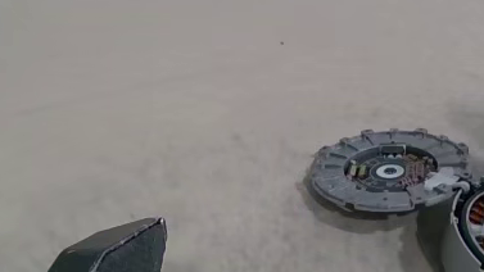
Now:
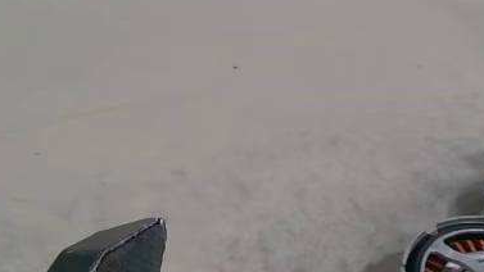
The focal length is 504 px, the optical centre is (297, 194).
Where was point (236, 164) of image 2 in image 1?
[287, 132]
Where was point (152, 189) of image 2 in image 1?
[212, 152]
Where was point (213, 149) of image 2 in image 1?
[265, 118]
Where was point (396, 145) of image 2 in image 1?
[432, 118]
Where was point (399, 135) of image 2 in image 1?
[436, 109]
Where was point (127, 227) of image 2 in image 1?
on the gripper
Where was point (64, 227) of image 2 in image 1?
[139, 183]
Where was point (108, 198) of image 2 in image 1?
[175, 159]
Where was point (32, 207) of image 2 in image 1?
[110, 165]
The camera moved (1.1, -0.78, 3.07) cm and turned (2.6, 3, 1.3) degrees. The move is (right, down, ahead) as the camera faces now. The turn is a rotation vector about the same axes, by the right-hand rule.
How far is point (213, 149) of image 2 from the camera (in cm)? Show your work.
Same point in image 1: (265, 118)
Lens distortion: small
Corrected for the turn = (265, 118) rotated by (-2.6, -3, -1.3) degrees = (237, 142)
Parallax in x = 237 - 213 = 24 px
Pixels from centre = 237 - 297 = -60 px
Depth = (focal length * move right - pixels from centre * move ahead) / parallax = (504 * 1.1 - (-60) * 3.07) / 24 = (554.4 - (-184.2)) / 24 = 738.6 / 24 = 30.8 cm
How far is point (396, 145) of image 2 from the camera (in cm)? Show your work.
Same point in image 1: (432, 118)
Lens distortion: small
Corrected for the turn = (432, 118) rotated by (-2.6, -3, -1.3) degrees = (402, 139)
Parallax in x = 402 - 396 = 6 px, too small to triangulate
Estimated depth: about 33.4 cm
